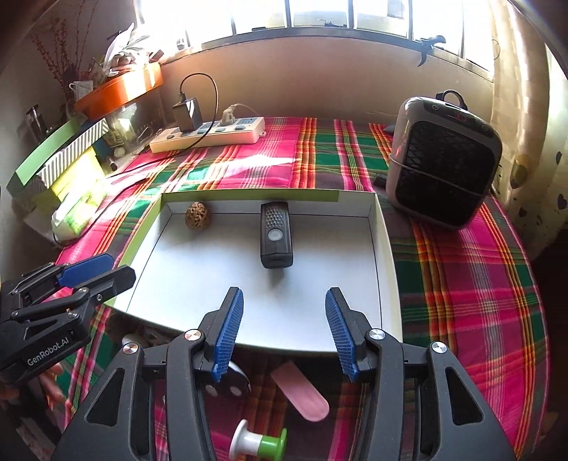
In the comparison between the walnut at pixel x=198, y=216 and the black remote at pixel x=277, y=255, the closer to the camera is the black remote.
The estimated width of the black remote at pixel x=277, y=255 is 25 mm.
